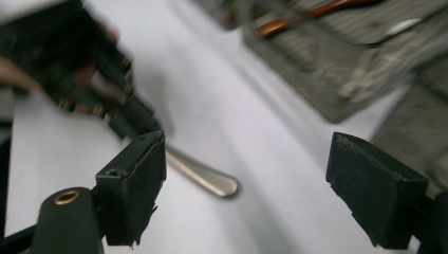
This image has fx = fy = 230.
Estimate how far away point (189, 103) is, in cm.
22.8
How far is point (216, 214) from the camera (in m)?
0.162
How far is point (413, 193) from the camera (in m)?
0.061
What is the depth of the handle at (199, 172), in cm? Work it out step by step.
Real size ≈ 1.5 cm
Opposite edges: (195, 181), (204, 164)
Size in the image = √((204 − 195)² + (181 − 164)²) = 19 px
Depth = focal length × real size / size in the image = 230 × 1.5 / 19 = 18.2 cm
